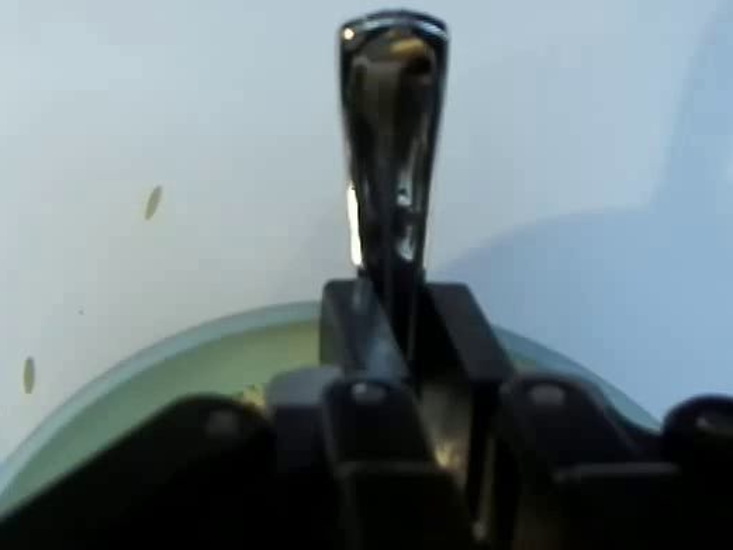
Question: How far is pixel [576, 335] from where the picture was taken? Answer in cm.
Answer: 25.6 centimeters, roughly.

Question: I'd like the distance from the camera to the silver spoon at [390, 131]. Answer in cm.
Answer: Its depth is about 15.9 centimeters.

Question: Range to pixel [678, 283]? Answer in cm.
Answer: It's roughly 26.0 centimeters from the lens.

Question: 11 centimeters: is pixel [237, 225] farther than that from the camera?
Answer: yes

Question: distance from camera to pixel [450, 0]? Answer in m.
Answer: Around 0.263 meters.

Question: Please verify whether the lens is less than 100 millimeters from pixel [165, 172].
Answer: no

